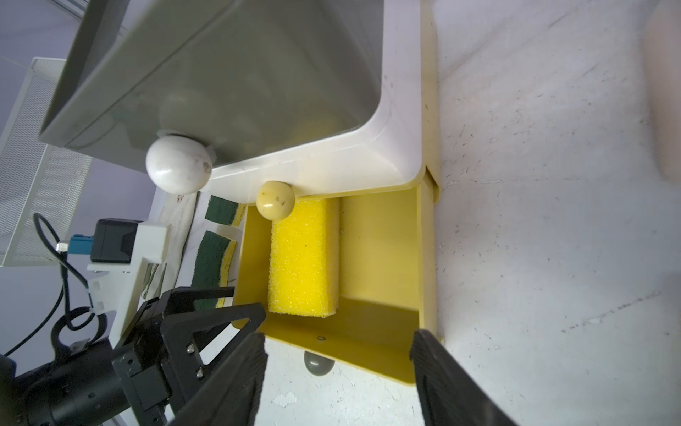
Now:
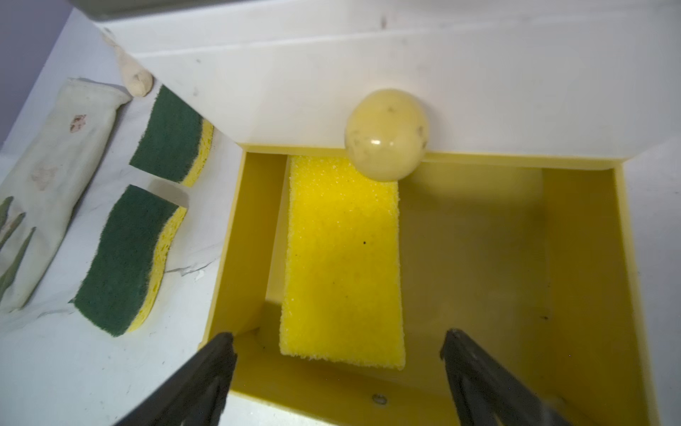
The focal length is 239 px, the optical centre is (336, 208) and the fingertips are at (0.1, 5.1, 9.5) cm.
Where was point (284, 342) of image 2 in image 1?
[270, 305]
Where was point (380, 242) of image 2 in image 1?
[313, 244]
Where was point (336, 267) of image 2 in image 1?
[292, 261]
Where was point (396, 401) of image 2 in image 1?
[329, 338]
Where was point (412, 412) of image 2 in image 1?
[335, 344]
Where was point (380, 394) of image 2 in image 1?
[322, 335]
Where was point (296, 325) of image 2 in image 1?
[274, 295]
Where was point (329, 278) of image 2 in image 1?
[289, 267]
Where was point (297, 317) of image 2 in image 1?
[275, 290]
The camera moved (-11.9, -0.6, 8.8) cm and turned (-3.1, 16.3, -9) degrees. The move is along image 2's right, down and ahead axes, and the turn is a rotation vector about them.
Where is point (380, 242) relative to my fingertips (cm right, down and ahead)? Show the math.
In image 1: (313, 244)
Lens distortion: small
Without the rotation = (313, 244) rotated by (3.1, -16.3, 9) degrees = (236, 223)
Disparity in x = 236 − 380 = -144 px
Pixels from centre = 236 − 336 = -100 px
Depth = (focal length × move right − pixels from centre × move ahead) ÷ disparity = (239 × (-11.9) − (-100) × 8.8) ÷ (-144) = (-2844.1 − (-880)) ÷ (-144) = -1964.1 ÷ (-144) = 13.6 cm
Right of the camera = (x − centre x) × depth ÷ focal length = (380 − 336) × 13.6 ÷ 239 = 2.5 cm
Down from the camera = (y − centre y) × depth ÷ focal length = (242 − 208) × 13.6 ÷ 239 = 1.9 cm
From the fingertips = (right, down, depth) − fingertips = (2.5, 1.9, 13.6) − (0.1, 5.1, 9.5) = (2.4, -3.2, 4.1) cm
Between the fingers? no
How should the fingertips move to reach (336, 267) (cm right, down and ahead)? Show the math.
In image 1: (292, 261)
Lens distortion: small
Without the rotation = (292, 261) rotated by (3.1, -16.3, 9) degrees = (209, 238)
Disparity in x = 209 − 336 = -127 px
Pixels from centre = 209 − 336 = -127 px
Depth = (focal length × move right − pixels from centre × move ahead) ÷ disparity = (239 × (-11.9) − (-127) × 8.8) ÷ (-127) = (-2844.1 − (-1117.6)) ÷ (-127) = -1726.5 ÷ (-127) = 13.6 cm
Right of the camera ≈ 0.0 cm
Down from the camera ≈ 3.1 cm
From the fingertips = (right, down, depth) − fingertips = (0.0, 3.1, 13.6) − (0.1, 5.1, 9.5) = (-0.1, -2.0, 4.1) cm
Between the fingers? no
